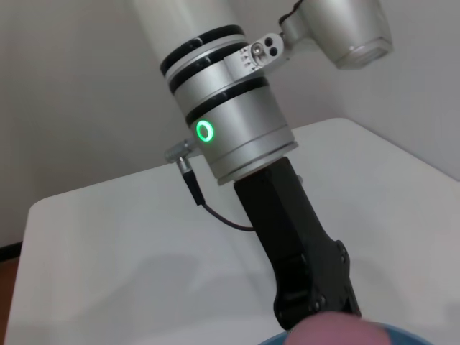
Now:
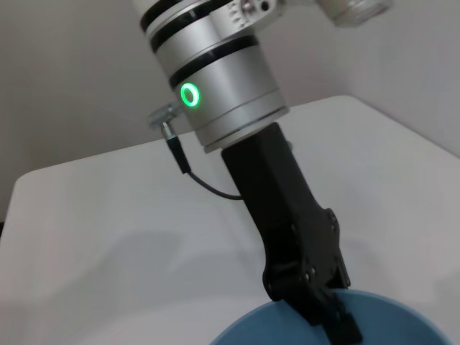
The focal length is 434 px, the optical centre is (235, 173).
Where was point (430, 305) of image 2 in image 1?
[433, 319]
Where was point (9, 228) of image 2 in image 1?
[27, 260]
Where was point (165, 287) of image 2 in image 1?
[181, 312]
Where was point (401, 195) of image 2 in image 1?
[399, 214]
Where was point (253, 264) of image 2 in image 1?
[263, 286]
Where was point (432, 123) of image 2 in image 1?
[425, 144]
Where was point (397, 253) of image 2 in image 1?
[399, 270]
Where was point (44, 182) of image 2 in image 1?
[57, 212]
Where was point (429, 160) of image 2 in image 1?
[424, 179]
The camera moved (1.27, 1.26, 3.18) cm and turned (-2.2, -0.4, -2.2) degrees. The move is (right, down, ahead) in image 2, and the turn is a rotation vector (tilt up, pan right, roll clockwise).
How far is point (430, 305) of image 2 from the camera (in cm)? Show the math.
Match in image 1: (433, 319)
Lens distortion: small
With the camera's turn undone = (433, 319) rotated by (2.2, 0.4, 2.2) degrees = (429, 309)
Disparity in y = 309 - 305 = 4 px, too small to triangulate
Estimated depth: about 40.5 cm
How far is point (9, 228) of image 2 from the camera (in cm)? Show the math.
Match in image 1: (27, 260)
Lens distortion: small
With the camera's turn undone = (27, 260) rotated by (2.2, 0.4, 2.2) degrees = (29, 235)
Disparity in x = 29 - 9 = 20 px
Pixels from centre = 29 - 235 = -206 px
Depth = (focal length * move right - pixels from centre * move ahead) / disparity = (434 * 1.27 - (-206) * 3.18) / 20 = (551.18 - (-655.08)) / 20 = 1206.26 / 20 = 60.3 cm
